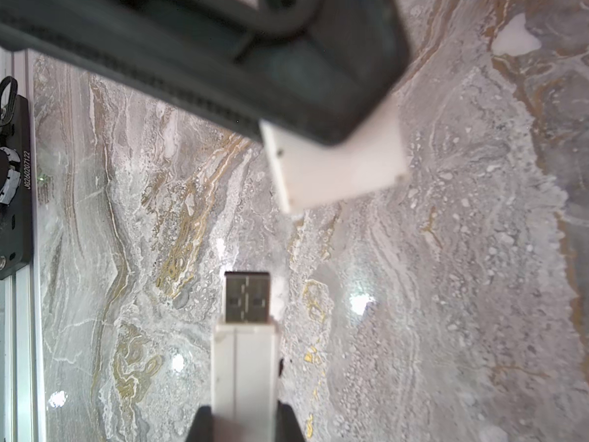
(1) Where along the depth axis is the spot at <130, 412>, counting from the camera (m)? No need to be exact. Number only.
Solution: 0.22
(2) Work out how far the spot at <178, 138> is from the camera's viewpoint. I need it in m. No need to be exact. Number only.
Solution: 0.25
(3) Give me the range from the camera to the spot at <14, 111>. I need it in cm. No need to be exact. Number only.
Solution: 35
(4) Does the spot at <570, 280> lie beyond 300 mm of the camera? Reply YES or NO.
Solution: NO
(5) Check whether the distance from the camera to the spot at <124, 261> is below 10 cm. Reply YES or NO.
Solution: NO
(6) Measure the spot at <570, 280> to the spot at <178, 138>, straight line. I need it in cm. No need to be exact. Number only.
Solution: 24
